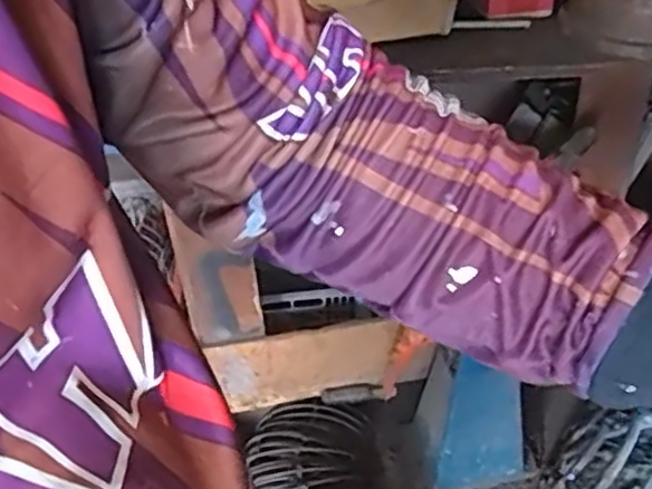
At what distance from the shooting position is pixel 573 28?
1103 mm

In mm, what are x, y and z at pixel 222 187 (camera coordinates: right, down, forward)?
(-42, -23, 309)

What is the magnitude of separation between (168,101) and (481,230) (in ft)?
0.42

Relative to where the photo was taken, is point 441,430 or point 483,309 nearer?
point 483,309

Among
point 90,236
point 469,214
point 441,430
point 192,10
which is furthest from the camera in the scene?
point 441,430

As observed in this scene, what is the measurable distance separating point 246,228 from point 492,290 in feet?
0.36

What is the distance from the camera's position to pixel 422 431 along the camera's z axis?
1.39m

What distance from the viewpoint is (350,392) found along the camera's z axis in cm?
142.1

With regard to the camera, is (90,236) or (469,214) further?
(469,214)

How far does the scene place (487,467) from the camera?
4.372 ft

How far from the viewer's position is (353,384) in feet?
4.62

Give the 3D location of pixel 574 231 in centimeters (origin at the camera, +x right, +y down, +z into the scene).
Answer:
(9.6, -0.5, 28.3)

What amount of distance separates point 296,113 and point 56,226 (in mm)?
122

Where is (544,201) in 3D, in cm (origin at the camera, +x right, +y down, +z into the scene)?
(8.7, -1.7, 29.0)

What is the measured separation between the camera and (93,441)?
24.3 centimetres

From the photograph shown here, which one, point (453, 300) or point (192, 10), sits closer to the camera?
point (192, 10)

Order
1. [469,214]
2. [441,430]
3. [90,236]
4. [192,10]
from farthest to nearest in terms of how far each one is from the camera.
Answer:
[441,430], [469,214], [192,10], [90,236]

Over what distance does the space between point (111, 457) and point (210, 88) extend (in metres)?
0.13

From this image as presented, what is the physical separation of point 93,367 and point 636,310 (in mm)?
193

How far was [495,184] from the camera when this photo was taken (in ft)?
0.96

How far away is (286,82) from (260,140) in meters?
0.03

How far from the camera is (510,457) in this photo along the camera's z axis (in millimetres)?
1325

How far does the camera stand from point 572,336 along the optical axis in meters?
0.28
